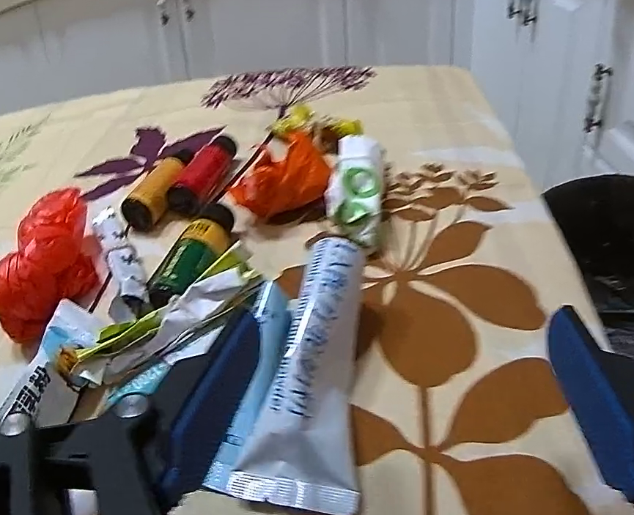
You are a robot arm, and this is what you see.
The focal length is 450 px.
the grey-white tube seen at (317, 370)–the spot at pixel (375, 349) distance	4.0 cm
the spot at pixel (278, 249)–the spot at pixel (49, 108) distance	44.0 cm
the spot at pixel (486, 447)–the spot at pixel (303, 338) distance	7.5 cm
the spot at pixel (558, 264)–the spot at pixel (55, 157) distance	41.2 cm
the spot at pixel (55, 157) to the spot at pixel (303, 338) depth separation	21.2 cm
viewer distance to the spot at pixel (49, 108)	47.8 cm
